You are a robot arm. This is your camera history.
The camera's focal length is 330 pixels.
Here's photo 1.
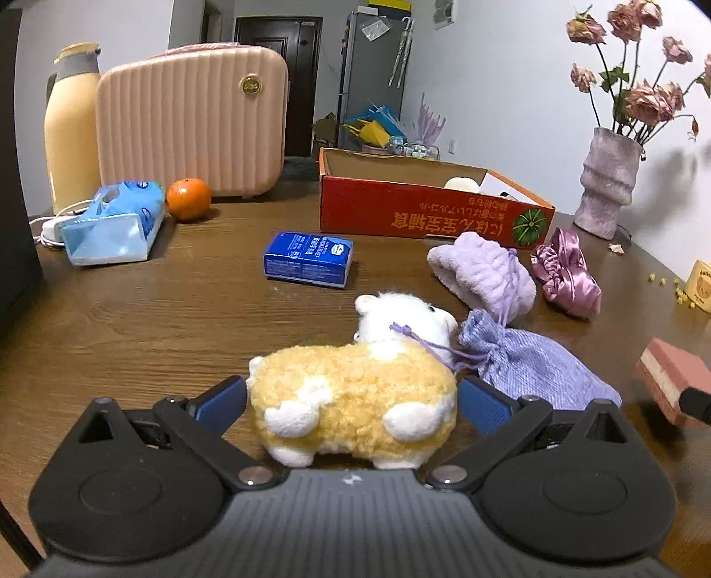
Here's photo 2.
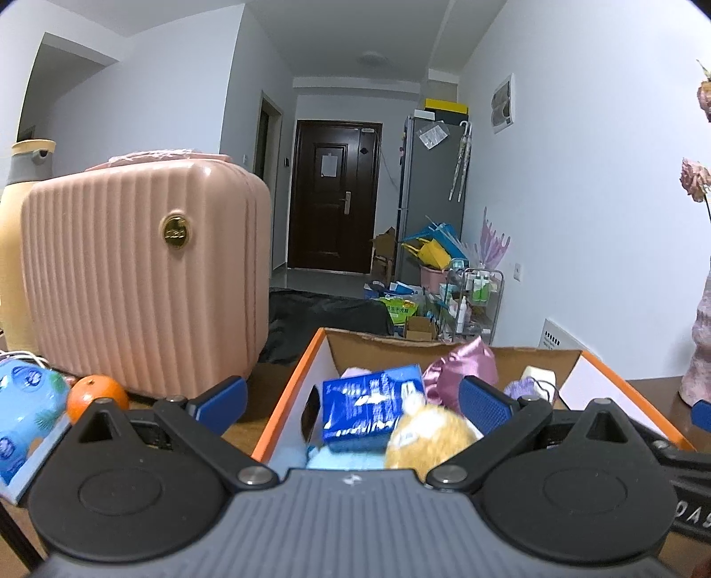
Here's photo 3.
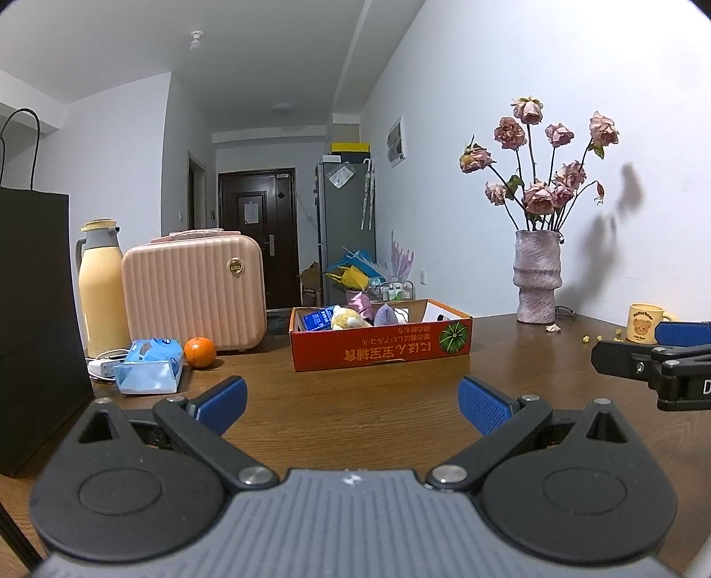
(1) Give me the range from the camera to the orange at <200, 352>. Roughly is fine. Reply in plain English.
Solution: The depth of the orange at <200, 352> is 55 cm.
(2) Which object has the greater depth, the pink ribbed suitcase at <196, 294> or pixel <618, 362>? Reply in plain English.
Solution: Depth comparison of the pink ribbed suitcase at <196, 294> and pixel <618, 362>: the farther is the pink ribbed suitcase at <196, 294>.
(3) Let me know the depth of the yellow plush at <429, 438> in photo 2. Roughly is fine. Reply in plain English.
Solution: The z-distance from the camera to the yellow plush at <429, 438> in photo 2 is 16 cm.
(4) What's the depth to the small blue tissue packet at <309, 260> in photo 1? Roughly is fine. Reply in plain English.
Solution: The depth of the small blue tissue packet at <309, 260> in photo 1 is 28 cm.
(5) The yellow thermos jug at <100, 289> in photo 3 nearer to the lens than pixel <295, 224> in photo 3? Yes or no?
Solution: Yes.
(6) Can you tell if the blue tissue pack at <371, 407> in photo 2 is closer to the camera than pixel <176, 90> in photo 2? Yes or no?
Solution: Yes.
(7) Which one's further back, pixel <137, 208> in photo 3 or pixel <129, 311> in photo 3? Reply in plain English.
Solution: Of pixel <137, 208> in photo 3 and pixel <129, 311> in photo 3, the one with the larger depth is pixel <137, 208> in photo 3.
